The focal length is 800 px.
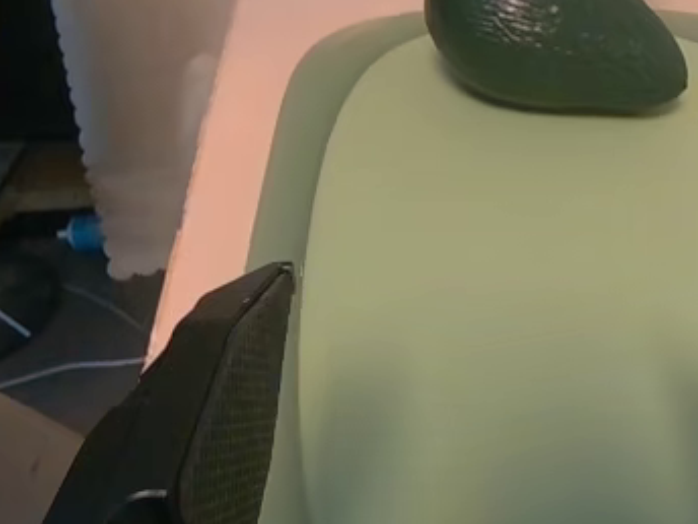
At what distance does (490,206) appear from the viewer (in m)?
0.256

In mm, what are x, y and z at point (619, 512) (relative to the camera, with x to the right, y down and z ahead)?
(61, 56, 174)

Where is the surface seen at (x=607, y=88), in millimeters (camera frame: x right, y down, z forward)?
(92, -62, 274)

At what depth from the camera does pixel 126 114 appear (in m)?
1.186

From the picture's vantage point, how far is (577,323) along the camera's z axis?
216 millimetres

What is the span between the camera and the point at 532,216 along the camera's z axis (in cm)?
25.1

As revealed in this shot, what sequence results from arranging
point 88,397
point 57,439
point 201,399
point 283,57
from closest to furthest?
point 201,399
point 283,57
point 57,439
point 88,397

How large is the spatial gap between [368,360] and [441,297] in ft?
0.098

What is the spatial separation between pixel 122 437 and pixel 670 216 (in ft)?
0.670

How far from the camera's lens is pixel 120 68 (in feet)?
3.740

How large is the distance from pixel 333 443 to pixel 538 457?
49 mm

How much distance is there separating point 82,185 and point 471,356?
1197 millimetres

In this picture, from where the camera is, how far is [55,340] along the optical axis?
4.075 ft

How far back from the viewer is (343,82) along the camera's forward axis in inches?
12.58

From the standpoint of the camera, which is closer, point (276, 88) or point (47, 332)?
point (276, 88)

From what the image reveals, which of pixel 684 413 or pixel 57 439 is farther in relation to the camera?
pixel 57 439

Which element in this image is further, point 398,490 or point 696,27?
point 696,27

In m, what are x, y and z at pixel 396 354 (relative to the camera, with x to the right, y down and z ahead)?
(0.013, 0.025, 0.214)

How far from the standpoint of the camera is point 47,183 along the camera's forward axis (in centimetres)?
131.3

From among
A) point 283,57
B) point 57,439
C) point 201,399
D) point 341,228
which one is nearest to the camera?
point 201,399

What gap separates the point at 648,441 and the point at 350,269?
0.098 metres

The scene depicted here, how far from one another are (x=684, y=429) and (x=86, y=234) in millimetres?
1232

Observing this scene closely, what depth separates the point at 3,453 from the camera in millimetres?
420
